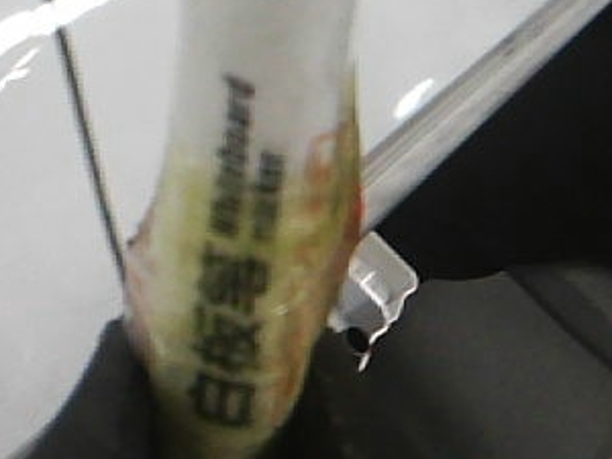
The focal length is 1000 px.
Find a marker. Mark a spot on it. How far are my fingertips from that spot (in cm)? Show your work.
Where the fingertips would meet: pixel (220, 398), depth ≈ 11.6 cm
Marker: pixel (243, 245), depth ≈ 8.5 cm
Forward = object depth - fingertip depth = 8.5 - 11.6 = -3.1 cm
Right of the fingertips ≈ 0.2 cm
Down from the fingertips ≈ -2.2 cm
Total distance = √(forward² + right² + down²) = √((-3.1)² + 0.2² + (-2.2)²) = 3.8 cm
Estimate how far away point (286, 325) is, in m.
0.091
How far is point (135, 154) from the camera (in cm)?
23.3
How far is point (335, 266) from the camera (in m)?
0.094
